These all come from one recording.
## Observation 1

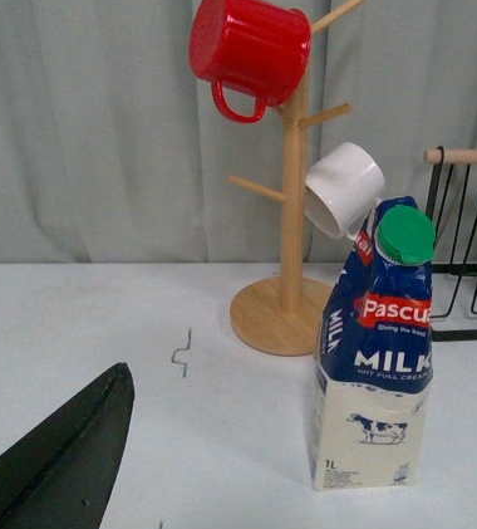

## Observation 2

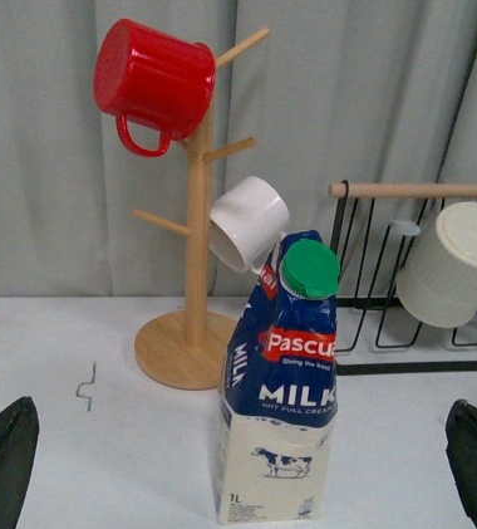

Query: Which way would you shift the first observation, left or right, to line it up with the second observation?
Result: left
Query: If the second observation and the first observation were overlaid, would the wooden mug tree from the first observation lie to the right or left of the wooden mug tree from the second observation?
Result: right
